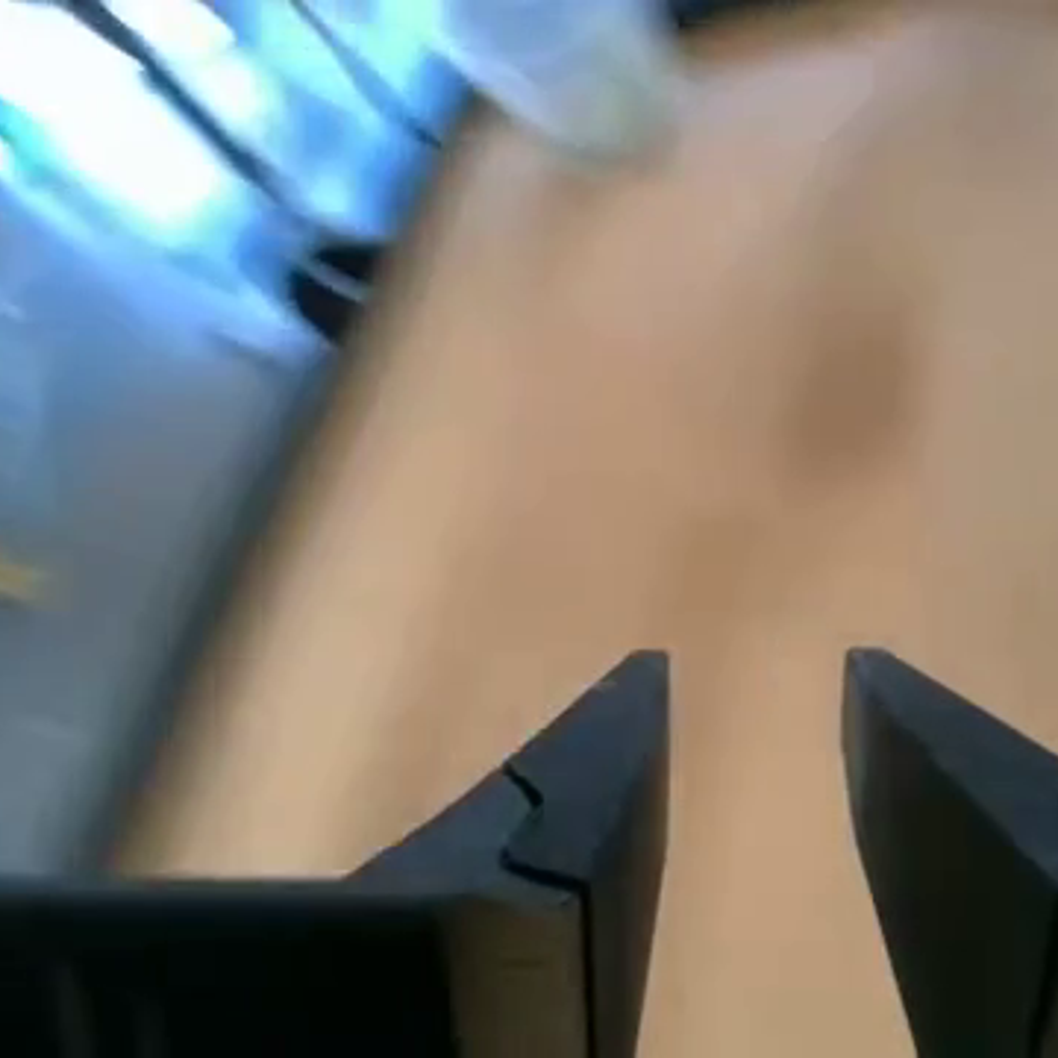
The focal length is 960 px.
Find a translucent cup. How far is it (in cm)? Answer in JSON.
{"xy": [574, 63], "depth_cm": 43.1}
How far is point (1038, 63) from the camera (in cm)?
39.0
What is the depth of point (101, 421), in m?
2.314
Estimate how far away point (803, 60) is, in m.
0.461
